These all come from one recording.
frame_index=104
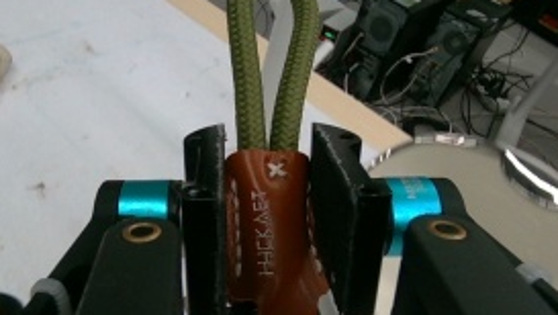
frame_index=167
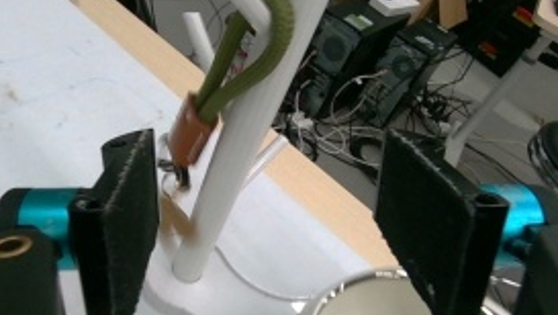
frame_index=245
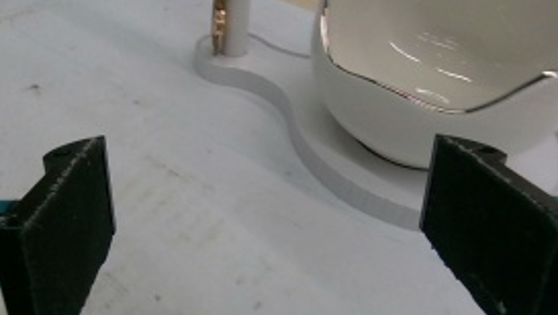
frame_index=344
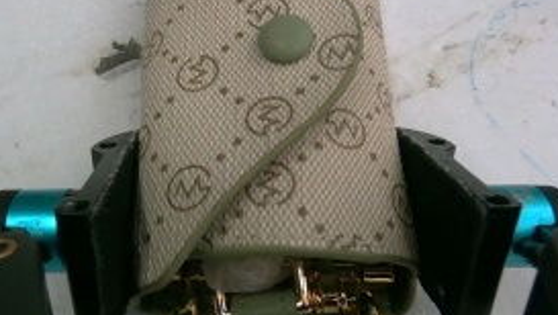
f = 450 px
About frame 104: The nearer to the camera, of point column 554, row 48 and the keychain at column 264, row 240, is the keychain at column 264, row 240.
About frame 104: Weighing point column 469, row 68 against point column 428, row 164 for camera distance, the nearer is point column 428, row 164.
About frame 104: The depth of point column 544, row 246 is 0.25 metres.
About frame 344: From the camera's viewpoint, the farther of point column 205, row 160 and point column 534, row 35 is point column 534, row 35.
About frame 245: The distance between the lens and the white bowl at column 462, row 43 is 0.29 metres.
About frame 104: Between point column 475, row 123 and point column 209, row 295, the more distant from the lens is point column 475, row 123.
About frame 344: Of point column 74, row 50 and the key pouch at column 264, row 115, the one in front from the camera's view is the key pouch at column 264, row 115.
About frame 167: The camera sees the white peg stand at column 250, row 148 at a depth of 0.20 metres.
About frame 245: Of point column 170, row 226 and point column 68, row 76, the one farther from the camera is point column 68, row 76.
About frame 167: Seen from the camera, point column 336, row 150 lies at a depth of 1.62 metres.
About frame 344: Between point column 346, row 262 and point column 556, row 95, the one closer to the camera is point column 346, row 262.
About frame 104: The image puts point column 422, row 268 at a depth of 0.07 metres.
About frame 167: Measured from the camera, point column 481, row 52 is 2.72 metres away.
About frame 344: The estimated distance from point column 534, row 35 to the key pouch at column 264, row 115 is 0.10 metres.
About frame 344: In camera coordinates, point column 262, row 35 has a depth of 0.08 metres.
